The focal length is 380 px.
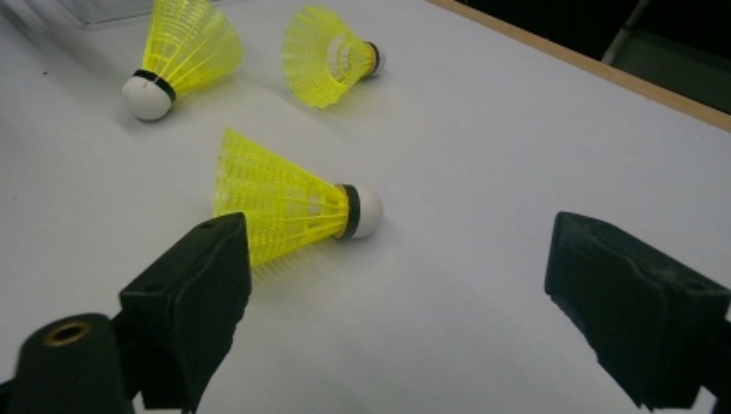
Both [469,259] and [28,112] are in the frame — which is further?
[28,112]

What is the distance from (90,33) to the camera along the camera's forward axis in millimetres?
307

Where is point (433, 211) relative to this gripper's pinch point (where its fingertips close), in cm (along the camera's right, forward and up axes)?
(3.1, 10.4, 0.4)

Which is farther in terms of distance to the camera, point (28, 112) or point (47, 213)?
point (28, 112)

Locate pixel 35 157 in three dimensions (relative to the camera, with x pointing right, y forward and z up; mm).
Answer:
(-182, 206, 27)

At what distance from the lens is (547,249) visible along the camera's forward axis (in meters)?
0.208

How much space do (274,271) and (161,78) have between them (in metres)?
0.148

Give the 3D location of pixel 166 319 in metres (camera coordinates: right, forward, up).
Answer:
(-0.033, 0.061, -0.019)

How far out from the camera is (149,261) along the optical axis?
0.563 ft

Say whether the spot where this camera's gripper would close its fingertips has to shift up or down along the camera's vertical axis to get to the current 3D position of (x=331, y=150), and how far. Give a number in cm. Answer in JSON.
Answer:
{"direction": "up", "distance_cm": 4.2}

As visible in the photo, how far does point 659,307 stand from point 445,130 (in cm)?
22.4

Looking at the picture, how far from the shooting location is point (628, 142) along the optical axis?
0.295 meters

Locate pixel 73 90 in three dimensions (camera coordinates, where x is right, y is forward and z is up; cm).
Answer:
(-19.7, 25.2, 7.9)

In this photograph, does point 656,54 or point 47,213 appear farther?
point 656,54

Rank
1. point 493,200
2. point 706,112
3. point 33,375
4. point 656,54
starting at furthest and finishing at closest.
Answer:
1. point 656,54
2. point 706,112
3. point 493,200
4. point 33,375

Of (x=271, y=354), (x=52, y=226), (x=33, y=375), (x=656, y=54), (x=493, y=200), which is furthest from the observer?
(x=656, y=54)

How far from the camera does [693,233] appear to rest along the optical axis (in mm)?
233

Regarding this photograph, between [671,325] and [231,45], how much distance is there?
0.272m

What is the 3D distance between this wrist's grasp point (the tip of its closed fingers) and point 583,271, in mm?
51

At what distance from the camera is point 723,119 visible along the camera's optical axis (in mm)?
377

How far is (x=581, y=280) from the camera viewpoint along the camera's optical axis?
8.1 centimetres

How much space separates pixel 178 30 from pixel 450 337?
9.61 inches

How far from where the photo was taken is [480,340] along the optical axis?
166 mm

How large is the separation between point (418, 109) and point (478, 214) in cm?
10.9

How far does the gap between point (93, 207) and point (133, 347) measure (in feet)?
0.528

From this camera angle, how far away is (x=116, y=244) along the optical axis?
0.176 metres

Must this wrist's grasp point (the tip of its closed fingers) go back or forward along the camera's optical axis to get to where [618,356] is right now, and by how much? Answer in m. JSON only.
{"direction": "back", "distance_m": 0.040}
